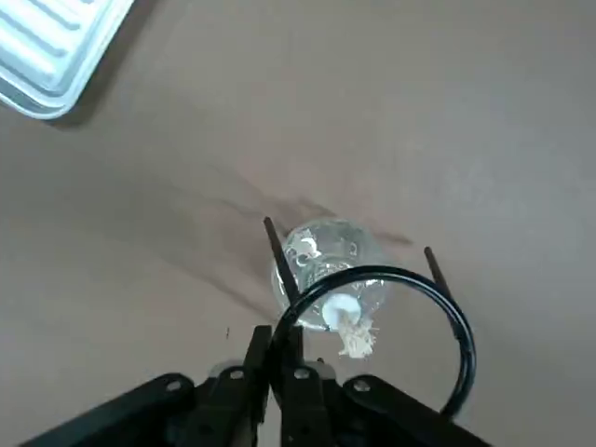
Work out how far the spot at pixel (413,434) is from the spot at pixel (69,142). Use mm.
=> 280 millimetres
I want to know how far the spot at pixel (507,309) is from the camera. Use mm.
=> 293 millimetres
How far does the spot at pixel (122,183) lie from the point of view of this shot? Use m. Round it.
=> 0.26 metres
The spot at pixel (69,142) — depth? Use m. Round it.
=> 0.26 metres
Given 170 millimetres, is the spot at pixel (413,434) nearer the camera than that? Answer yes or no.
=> yes
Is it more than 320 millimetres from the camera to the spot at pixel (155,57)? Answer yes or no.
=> no
